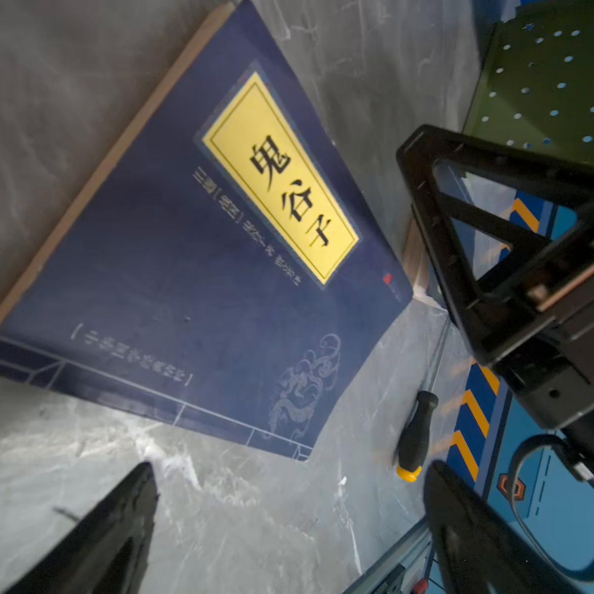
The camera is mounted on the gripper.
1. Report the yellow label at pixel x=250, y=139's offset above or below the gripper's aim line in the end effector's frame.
It's 8.0 centimeters up in the gripper's frame.
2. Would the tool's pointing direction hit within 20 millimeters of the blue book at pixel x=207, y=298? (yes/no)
no
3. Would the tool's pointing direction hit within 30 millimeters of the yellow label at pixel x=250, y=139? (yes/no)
no
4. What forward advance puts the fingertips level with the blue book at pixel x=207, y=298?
5.4 centimeters forward.
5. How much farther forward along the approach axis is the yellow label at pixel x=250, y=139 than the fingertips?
About 7.2 centimeters along the axis.
